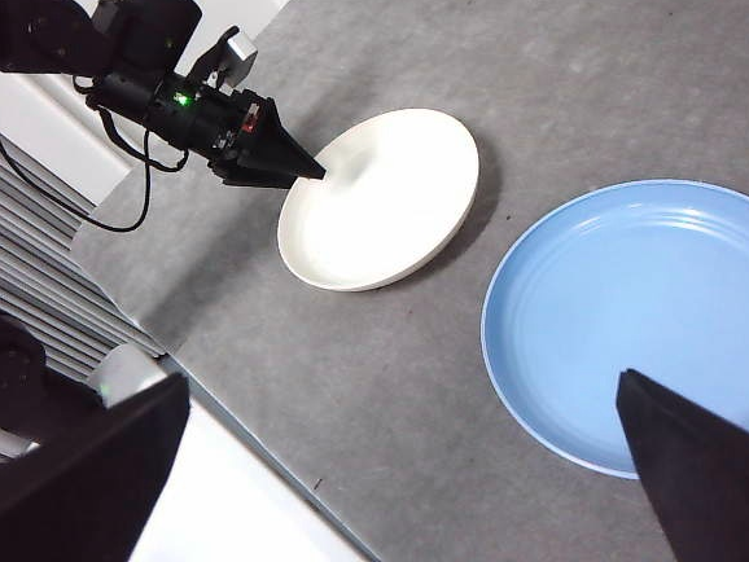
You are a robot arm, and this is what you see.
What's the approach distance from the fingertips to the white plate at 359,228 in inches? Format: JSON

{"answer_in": 15.7}

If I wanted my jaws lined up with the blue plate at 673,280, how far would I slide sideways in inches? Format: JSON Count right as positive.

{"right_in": 6.8}

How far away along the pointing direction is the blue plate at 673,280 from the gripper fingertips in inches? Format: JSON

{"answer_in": 9.4}

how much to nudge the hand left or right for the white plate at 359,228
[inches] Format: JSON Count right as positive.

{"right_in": -1.6}

